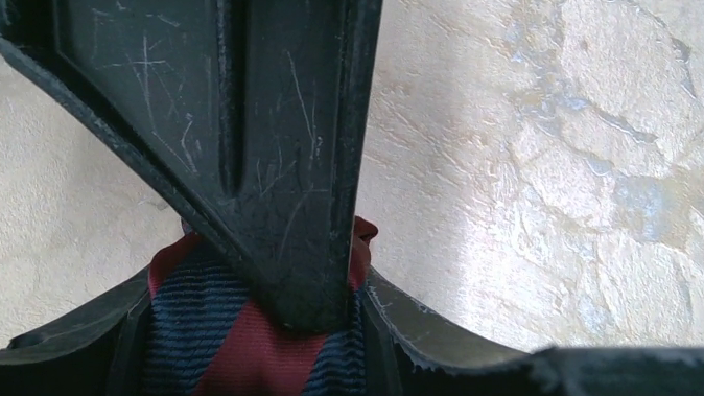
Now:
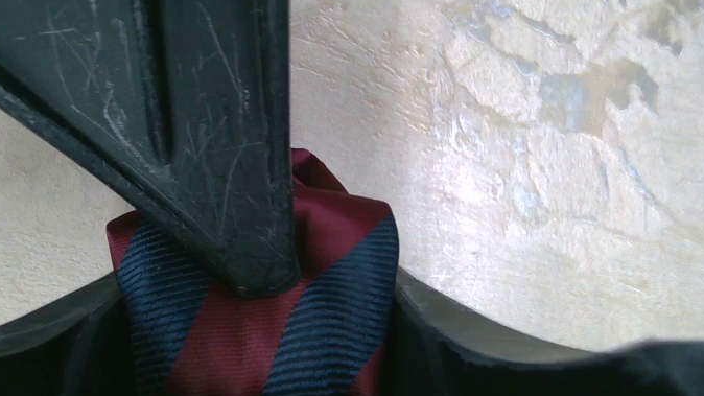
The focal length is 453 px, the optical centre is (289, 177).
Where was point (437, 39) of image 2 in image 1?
[502, 129]
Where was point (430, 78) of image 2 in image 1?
[494, 172]
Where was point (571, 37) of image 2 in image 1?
[653, 135]
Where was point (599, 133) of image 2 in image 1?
[682, 245]
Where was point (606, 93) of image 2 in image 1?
[691, 200]
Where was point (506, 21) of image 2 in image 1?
[579, 114]
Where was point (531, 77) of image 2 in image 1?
[604, 177]
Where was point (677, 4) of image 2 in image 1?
out of view
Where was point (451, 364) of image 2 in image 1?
on the gripper
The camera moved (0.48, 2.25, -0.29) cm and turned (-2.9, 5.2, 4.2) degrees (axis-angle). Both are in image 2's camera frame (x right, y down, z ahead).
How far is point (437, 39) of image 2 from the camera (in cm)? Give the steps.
In image 1: (502, 129)
Lens distortion: small
Corrected for the turn = (502, 129) rotated by (2.9, -5.2, -4.2) degrees = (450, 94)
Parallax in y = 94 - 39 = 55 px
Pixels from centre = 94 - 177 = -83 px
Depth = (focal length * move down - pixels from centre * move ahead) / parallax = (453 * 2.25 - (-83) * (-0.29)) / 55 = (1019.25 - 24.07) / 55 = 995.18 / 55 = 18.1 cm
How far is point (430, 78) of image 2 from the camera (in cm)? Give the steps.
In image 1: (494, 172)
Lens distortion: small
Corrected for the turn = (494, 172) rotated by (2.9, -5.2, -4.2) degrees = (445, 137)
Parallax in y = 137 - 78 = 59 px
Pixels from centre = 137 - 177 = -40 px
Depth = (focal length * move down - pixels from centre * move ahead) / parallax = (453 * 2.25 - (-40) * (-0.29)) / 59 = (1019.25 - 11.6) / 59 = 1007.65 / 59 = 17.1 cm
